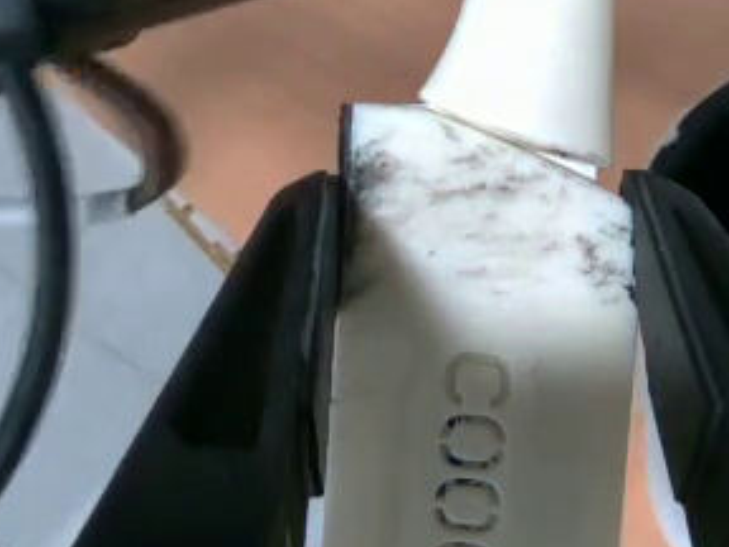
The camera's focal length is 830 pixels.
Prompt: Could you figure out which of the point at 578,246 and the point at 715,3 is farther away? Format: JSON
Response: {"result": "point at 715,3"}

Prompt: Could you figure out which of the point at 537,153 and the point at 251,188 is farther away? Format: JSON
Response: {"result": "point at 251,188"}

Prompt: What's the distance from my viewpoint to the point at 525,307 (cm)? Format: JSON
Response: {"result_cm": 13.8}

Prompt: What depth would a depth sensor at the camera report for the point at 573,449 (cm)? Format: JSON
Response: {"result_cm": 13.8}

Prompt: For this image, is the point at 601,67 less than 9 centimetres away from the camera? Format: JSON
Response: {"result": false}

